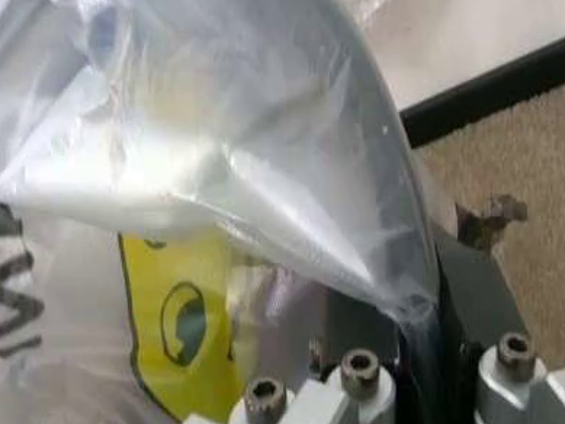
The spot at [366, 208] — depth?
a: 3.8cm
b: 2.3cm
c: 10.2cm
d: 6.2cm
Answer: c
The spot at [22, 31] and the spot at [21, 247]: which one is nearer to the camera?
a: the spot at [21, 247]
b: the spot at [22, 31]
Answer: b
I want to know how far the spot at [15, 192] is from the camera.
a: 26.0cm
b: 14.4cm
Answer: b
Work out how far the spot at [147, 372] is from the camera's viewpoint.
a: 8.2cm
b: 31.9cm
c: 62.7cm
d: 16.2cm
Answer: d
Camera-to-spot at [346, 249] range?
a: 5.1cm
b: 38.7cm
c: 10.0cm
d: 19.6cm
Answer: c
